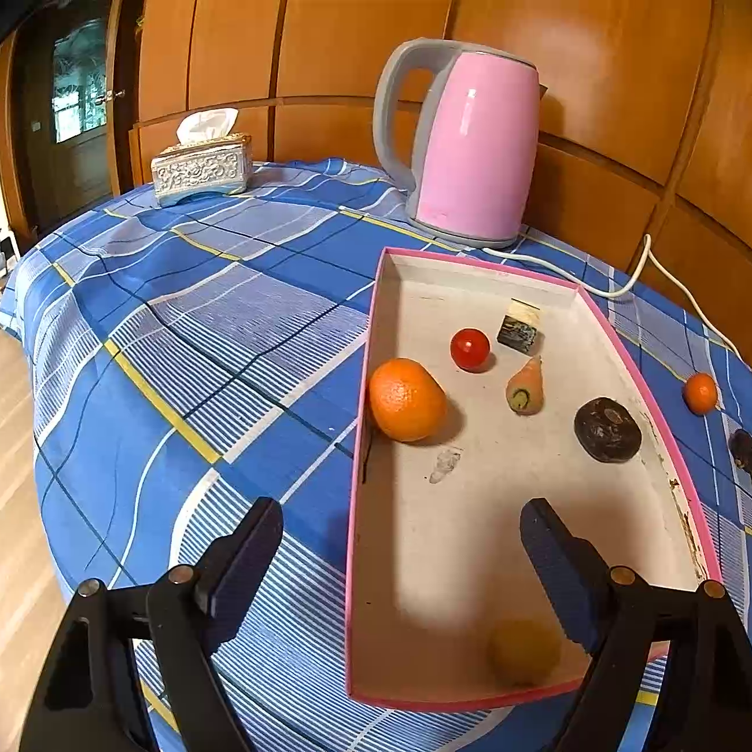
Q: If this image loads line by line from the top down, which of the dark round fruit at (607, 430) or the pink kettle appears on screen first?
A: the pink kettle
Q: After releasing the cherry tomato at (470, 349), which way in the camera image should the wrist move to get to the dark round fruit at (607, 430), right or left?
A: right
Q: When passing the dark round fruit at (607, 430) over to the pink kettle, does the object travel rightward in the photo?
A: no
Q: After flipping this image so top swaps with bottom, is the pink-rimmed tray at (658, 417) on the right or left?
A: right
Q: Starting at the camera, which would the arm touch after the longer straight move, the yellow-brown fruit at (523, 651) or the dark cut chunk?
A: the dark cut chunk
